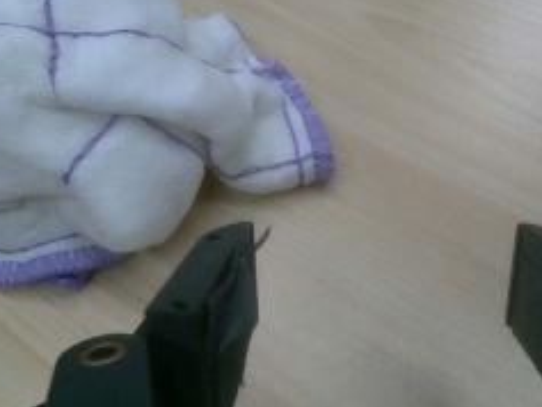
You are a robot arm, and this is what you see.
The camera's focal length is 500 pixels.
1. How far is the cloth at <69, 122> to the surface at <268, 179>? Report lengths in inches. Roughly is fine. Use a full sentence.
Going straight from the cloth at <69, 122> to the surface at <268, 179> covers 2in.
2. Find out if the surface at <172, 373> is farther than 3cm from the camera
Yes.
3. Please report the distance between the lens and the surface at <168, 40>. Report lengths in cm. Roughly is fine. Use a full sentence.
Relative to the camera, the surface at <168, 40> sits at a depth of 15cm.
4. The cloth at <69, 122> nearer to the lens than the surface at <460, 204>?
Yes.
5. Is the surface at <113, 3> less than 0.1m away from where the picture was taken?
No.
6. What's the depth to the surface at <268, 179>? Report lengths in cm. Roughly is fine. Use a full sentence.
The range from the camera to the surface at <268, 179> is 16cm.
